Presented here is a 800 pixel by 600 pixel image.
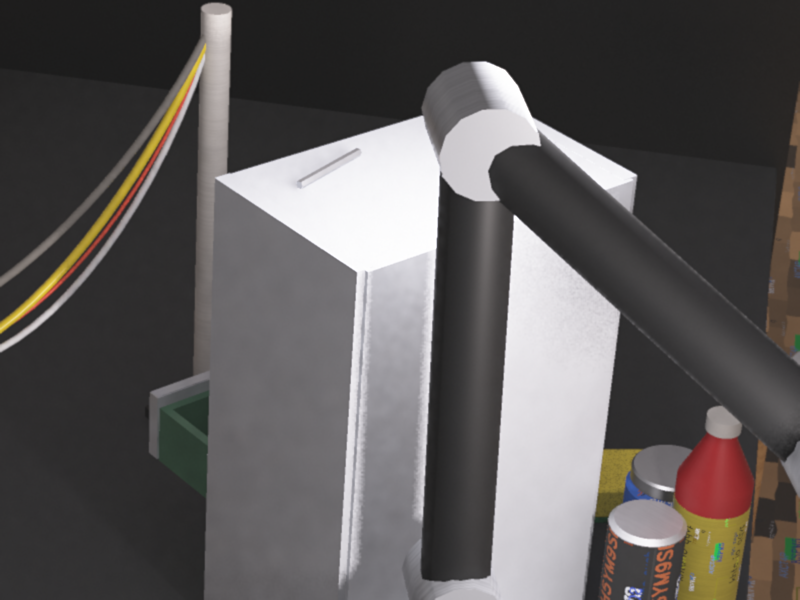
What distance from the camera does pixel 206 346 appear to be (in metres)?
2.25

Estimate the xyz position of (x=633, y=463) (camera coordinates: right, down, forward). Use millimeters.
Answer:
(206, 144, 2112)

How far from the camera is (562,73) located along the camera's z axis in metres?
2.86

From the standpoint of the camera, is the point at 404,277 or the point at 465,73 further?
the point at 404,277

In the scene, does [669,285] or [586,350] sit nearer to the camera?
[669,285]

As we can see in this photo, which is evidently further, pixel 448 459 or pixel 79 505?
pixel 79 505

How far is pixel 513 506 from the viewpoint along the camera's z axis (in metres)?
1.97

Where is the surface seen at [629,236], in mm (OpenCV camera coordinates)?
(148, -41, 1552)

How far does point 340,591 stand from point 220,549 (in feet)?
0.53

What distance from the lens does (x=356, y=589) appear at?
1878 millimetres

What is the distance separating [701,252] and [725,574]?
27.49 inches

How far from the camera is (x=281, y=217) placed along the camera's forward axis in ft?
5.88

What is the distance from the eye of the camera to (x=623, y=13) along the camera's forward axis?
2.81m

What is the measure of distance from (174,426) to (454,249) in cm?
49.7

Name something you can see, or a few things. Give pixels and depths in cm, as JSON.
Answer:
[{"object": "bottle", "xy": [714, 510], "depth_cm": 200.9}]

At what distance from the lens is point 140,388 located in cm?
236.3

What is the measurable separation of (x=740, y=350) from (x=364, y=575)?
468 mm

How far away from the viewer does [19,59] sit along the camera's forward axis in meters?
2.98
